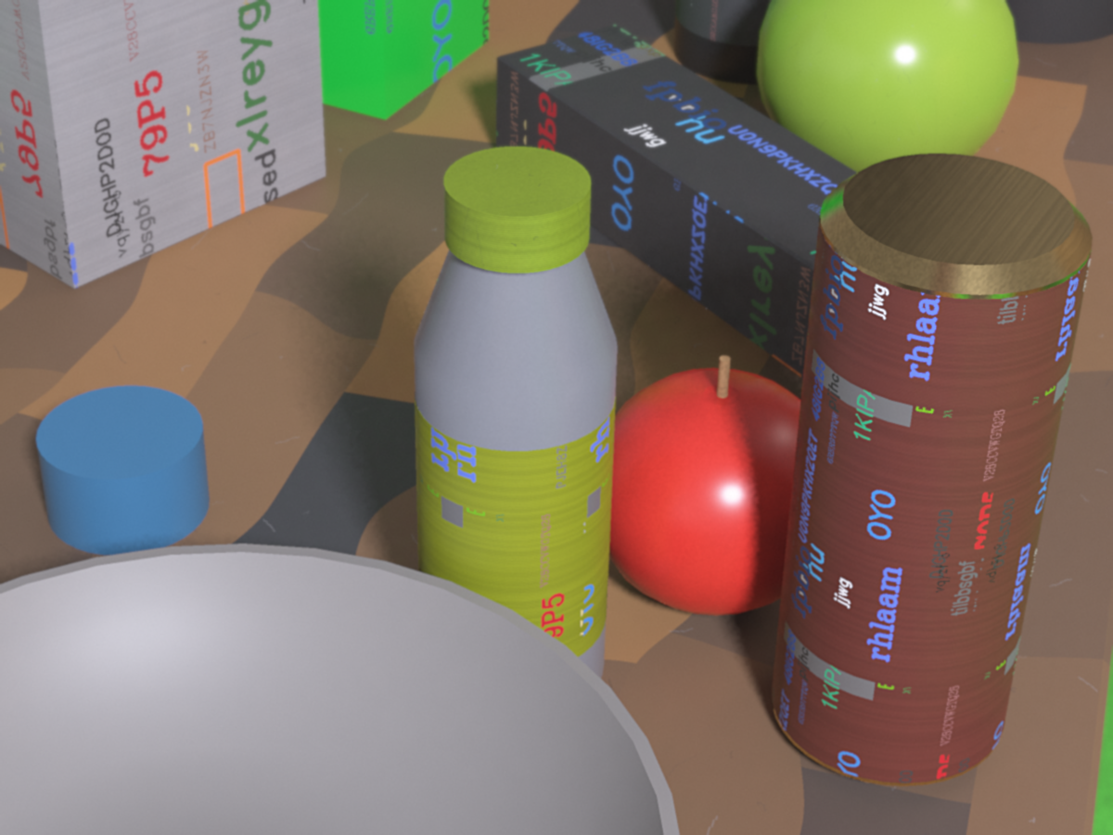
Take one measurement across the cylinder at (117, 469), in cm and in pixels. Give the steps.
True size ≈ 4.0 cm
Edge pixels: (43, 480), (205, 457)
Size in the image = sqrt((205 - 43)^2 + (480 - 457)^2) = 164 px
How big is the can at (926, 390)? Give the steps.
True size ≈ 13.8 cm
Edge pixels: (855, 778), (970, 155)
Size in the image = sqrt((970 - 855)^2 + (778 - 155)^2) = 634 px
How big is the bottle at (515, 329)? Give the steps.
True size ≈ 10.1 cm
Edge pixels: (506, 606), (522, 146)
Size in the image = sqrt((522 - 506)^2 + (606 - 146)^2) = 460 px
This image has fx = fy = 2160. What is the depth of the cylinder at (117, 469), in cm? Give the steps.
Distance from the camera = focal length * true size / size in the image = 2160 * 4.0 / 164 = 52.7 cm
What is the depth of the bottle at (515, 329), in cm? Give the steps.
Distance from the camera = focal length * true size / size in the image = 2160 * 10.1 / 460 = 47.4 cm
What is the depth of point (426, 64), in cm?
75.6
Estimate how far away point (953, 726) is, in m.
0.466
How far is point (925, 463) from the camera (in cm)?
42.5
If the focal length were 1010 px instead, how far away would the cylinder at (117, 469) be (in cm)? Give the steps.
Distance from the camera = focal length * true size / size in the image = 1010 * 4.0 / 164 = 24.6 cm
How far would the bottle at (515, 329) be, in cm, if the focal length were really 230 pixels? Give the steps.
Distance from the camera = focal length * true size / size in the image = 230 * 10.1 / 460 = 5.0 cm
